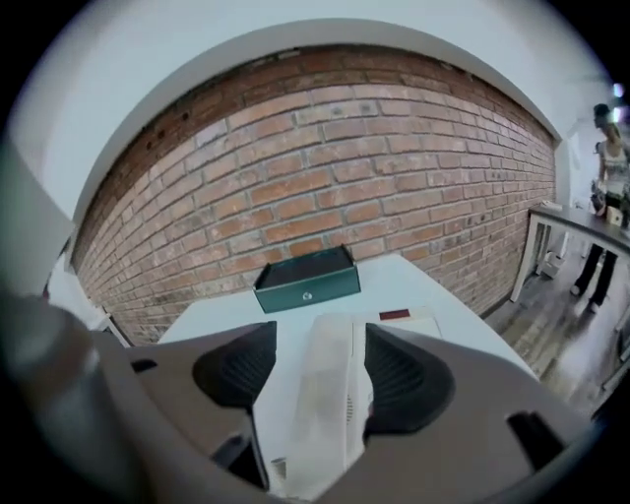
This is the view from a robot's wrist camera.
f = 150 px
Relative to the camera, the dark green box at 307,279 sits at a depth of 32.6 centimeters.
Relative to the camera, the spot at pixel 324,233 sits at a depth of 44.0 centimeters.
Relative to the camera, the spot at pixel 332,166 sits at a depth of 37.7 centimeters.
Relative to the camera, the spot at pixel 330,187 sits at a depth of 39.7 centimeters.
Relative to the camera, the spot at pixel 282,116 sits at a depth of 32.0 centimeters.
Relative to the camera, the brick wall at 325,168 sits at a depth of 37.8 centimeters.
